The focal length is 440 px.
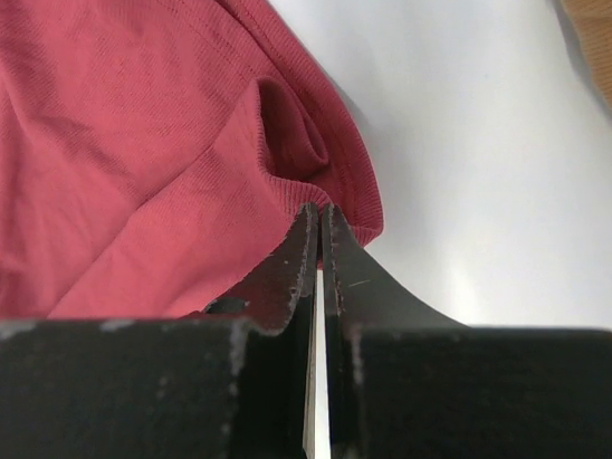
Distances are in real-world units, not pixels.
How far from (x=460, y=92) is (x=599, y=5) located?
54mm

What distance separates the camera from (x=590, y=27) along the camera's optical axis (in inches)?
4.98

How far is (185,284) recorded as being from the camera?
9.05 inches

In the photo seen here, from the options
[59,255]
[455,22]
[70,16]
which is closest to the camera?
[455,22]

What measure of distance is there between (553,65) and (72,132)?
232mm

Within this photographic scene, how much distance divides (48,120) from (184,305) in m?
0.125

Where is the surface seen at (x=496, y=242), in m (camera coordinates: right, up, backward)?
(0.079, -0.005, -0.177)

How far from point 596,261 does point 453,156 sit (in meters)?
0.068

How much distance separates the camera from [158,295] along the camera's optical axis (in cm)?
24.3

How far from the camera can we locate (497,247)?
0.178 metres

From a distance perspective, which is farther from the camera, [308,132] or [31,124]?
[31,124]

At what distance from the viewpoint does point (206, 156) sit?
209 mm

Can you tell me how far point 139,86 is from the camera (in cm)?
21.7

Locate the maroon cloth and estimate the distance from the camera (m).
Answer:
[125,139], 0.230 m

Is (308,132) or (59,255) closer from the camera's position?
(308,132)

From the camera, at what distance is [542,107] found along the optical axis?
6.18 inches

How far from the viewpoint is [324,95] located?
0.600ft

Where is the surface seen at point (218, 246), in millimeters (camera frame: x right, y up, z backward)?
(-42, -8, -212)
